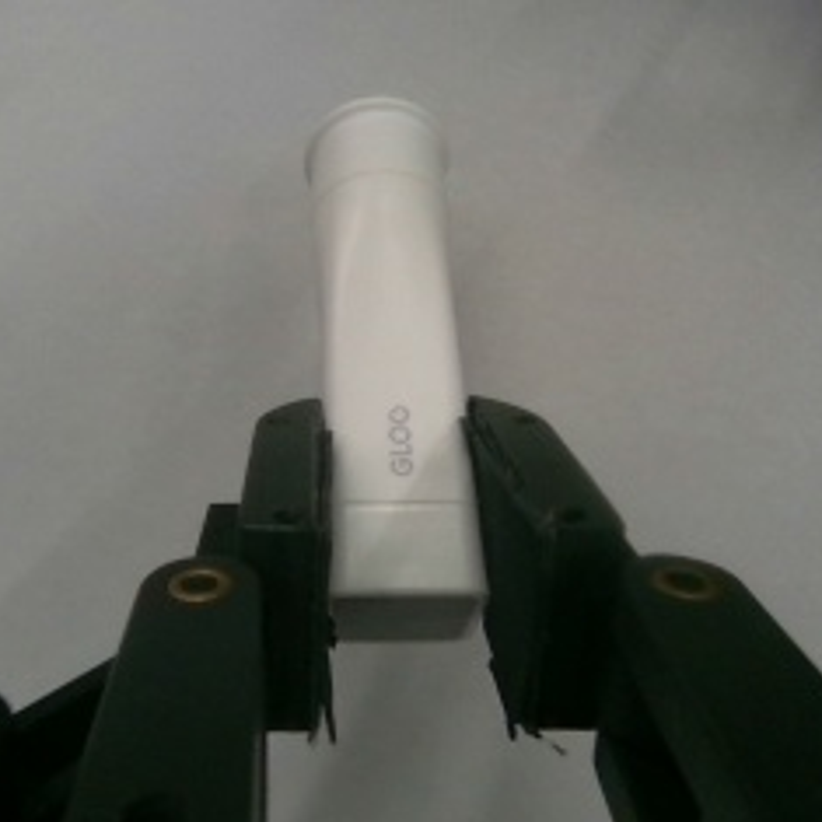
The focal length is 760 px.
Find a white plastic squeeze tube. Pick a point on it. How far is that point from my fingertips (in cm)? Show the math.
Where the fingertips would meet: at (380, 470), depth ≈ 11.4 cm
White plastic squeeze tube: at (404, 522), depth ≈ 8.4 cm
Ahead = object depth − fingertip depth = 8.4 − 11.4 = -3.0 cm
Right of the fingertips ≈ 0.0 cm
Down from the fingertips ≈ 0.4 cm
Straight-line distance = √(ahead² + right² + down²) = √((-3.0)² + 0.0² + 0.4²) = 3.0 cm
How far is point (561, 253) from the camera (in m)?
0.183
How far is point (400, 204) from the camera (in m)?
0.105
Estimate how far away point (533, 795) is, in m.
0.130
